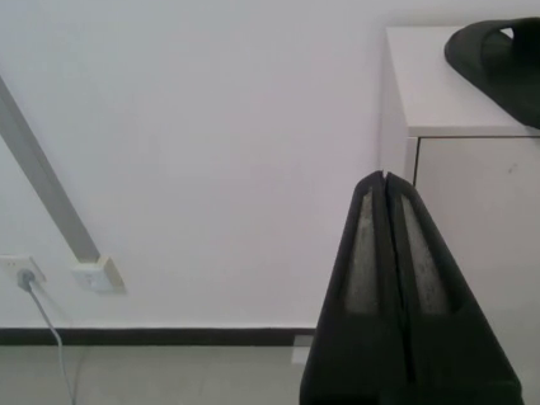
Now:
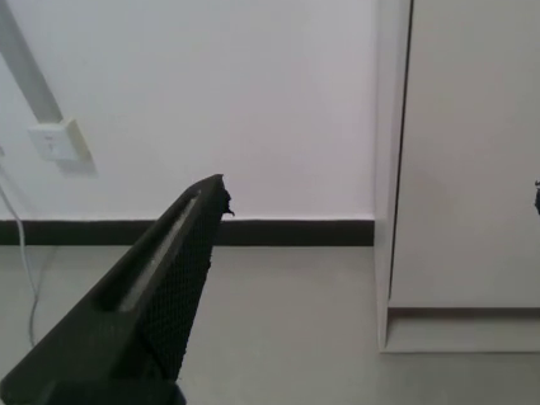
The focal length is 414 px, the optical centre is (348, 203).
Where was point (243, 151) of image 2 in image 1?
[258, 281]
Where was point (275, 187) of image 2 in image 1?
[285, 305]
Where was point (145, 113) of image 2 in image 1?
[173, 256]
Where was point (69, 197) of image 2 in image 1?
[101, 310]
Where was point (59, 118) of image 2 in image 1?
[97, 257]
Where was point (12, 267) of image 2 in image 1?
[50, 366]
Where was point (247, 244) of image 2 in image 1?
[259, 345]
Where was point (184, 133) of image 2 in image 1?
[207, 270]
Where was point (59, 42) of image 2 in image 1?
[100, 208]
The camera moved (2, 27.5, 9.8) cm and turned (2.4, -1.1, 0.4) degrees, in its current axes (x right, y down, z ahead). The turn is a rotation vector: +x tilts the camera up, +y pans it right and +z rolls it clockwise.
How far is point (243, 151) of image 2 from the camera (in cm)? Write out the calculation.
In image 1: (258, 281)
Lens distortion: small
Without the rotation = (258, 281) rotated by (-2.4, 1.1, -0.4) degrees = (266, 299)
Parallax in y = 299 - 151 = 148 px
Pixels from centre = 299 - 203 = 96 px
Depth = (focal length × move down - pixels from centre × move ahead) / parallax = (414 × 27.5 - 96 × 9.8) / 148 = (11385 - 940.8) / 148 = 10444.2 / 148 = 70.6 cm
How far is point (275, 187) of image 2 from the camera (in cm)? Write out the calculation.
In image 1: (285, 305)
Lens distortion: small
Without the rotation = (285, 305) rotated by (-2.4, 1.1, -0.4) degrees = (293, 324)
Parallax in y = 324 - 187 = 137 px
Pixels from centre = 324 - 203 = 121 px
Depth = (focal length × move down - pixels from centre × move ahead) / parallax = (414 × 27.5 - 121 × 9.8) / 137 = (11385 - 1185.8) / 137 = 10199.2 / 137 = 74.4 cm
